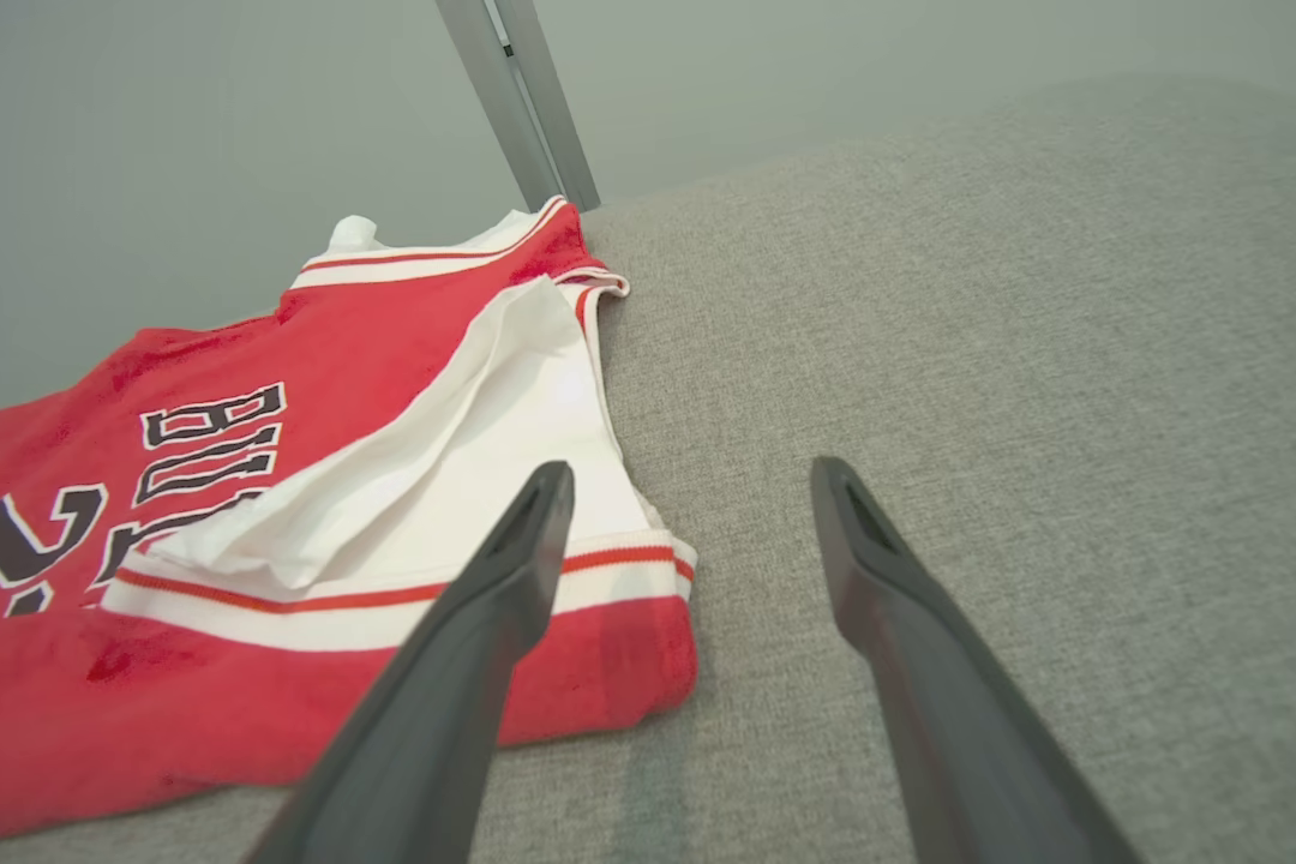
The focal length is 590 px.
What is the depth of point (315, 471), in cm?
16.5
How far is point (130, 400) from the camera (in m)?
0.261
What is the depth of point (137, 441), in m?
0.239
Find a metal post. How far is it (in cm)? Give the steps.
Pixel: (515, 95)
Edges: (486, 114), (562, 88)
Size in pixels = √((562 − 486)² + (114 − 88)²) = 80 px
Physical size ≈ 7.6 cm
Distance = focal length × physical size / size in pixels = 590 × 7.6 / 80 = 56.0 cm
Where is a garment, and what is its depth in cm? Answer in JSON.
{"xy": [205, 480], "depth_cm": 21.2}
